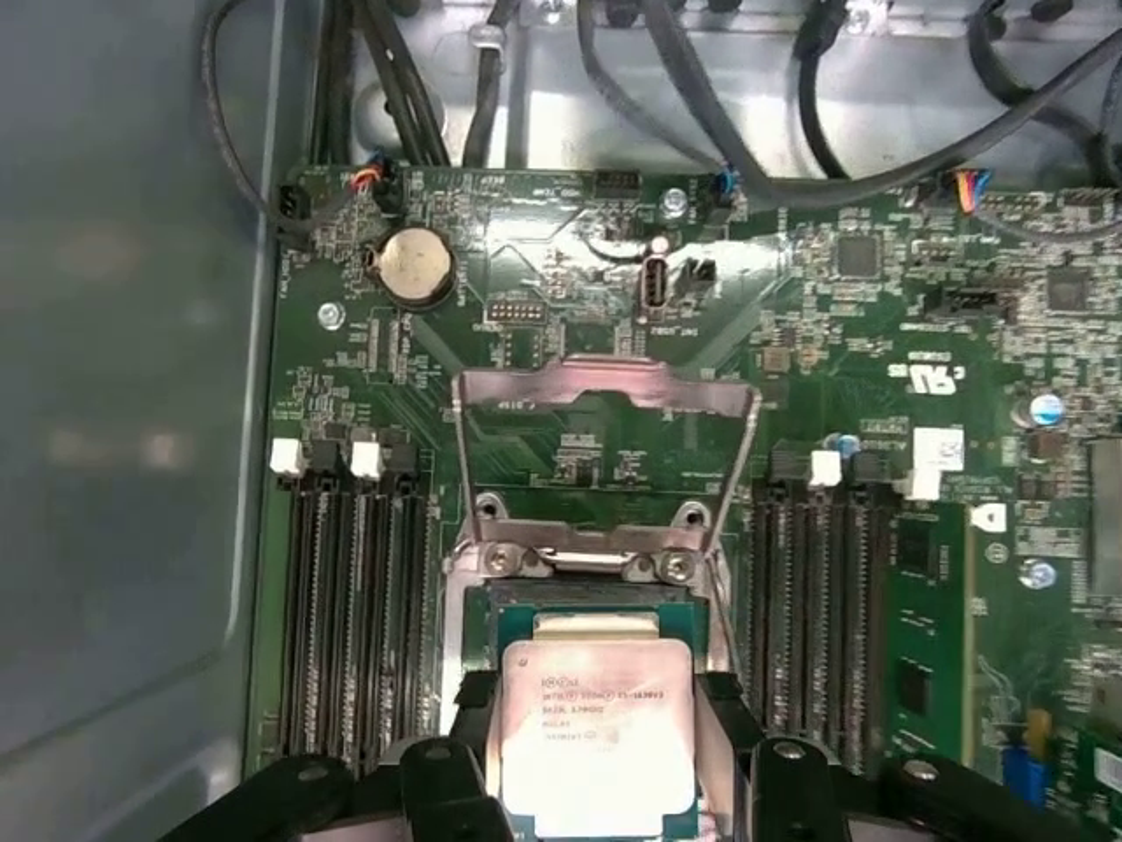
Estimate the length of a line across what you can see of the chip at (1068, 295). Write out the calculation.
Actual size ≈ 1.2 cm
Opposite edges: (1068, 267), (1068, 311)
Size in pixels = 311 - 267 = 44 px
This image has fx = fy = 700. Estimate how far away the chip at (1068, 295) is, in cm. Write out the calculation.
Distance from the camera = focal length × actual size / size in pixels = 700 × 1.2 / 44 = 19.1 cm
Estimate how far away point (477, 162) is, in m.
0.210
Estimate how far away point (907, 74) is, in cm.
21.1
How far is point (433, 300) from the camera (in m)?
0.191
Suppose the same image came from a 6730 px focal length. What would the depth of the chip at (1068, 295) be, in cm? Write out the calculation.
Distance from the camera = focal length × actual size / size in pixels = 6730 × 1.2 / 44 = 183.5 cm
